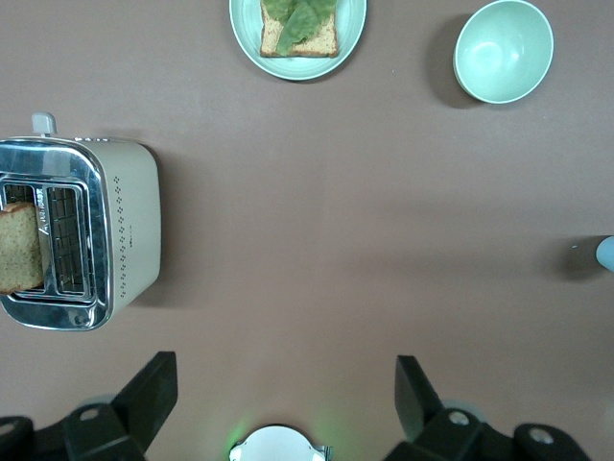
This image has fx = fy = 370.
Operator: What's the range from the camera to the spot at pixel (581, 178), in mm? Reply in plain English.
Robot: 606 mm or so.
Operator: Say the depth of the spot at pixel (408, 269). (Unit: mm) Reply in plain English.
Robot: About 647 mm.
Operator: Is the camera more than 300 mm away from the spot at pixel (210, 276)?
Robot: yes
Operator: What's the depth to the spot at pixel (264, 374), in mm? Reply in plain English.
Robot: The camera is 699 mm from the spot at pixel (264, 374).
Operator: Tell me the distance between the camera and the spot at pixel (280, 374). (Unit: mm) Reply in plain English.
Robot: 699 mm or so.
